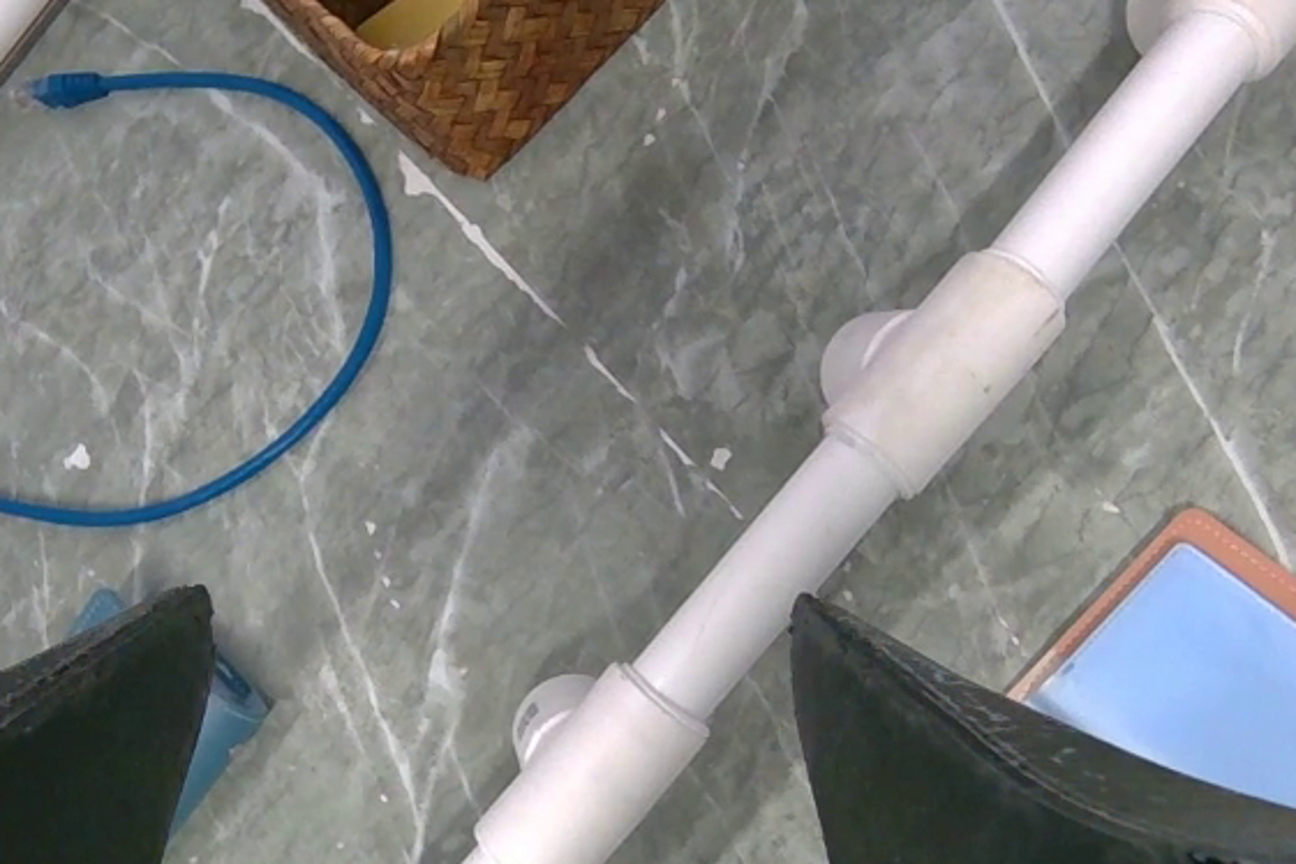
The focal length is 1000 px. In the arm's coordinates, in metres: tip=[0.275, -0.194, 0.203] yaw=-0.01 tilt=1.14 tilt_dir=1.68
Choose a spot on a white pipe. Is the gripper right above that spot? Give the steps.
White pipe: pixel (12, 3)
Going straight down, the gripper lands at: (639, 668)
Gap right in the image ≈ -0.277 m
Gap up in the image ≈ 0.292 m
Image right, in the arm's axes = (cos(yaw), sin(yaw)) = (cos(-0.01), sin(-0.01)) = (1.000, -0.010)
Image up, in the arm's axes = (-sin(yaw), cos(yaw)) = (0.010, 1.000)
Move = gap right × image right + gap up × image up = -0.277 × (1.000, -0.010) + 0.292 × (0.010, 1.000) = (-0.274, 0.295) m
Goal = tip + move = (0.275, -0.194) + (-0.274, 0.295) = (0.001, 0.101) m
Length of the move = √((-0.274)² + 0.295²) = 0.403 m
Lined up (within 0.02 m)? 0.403 ≥ 0.02, so no
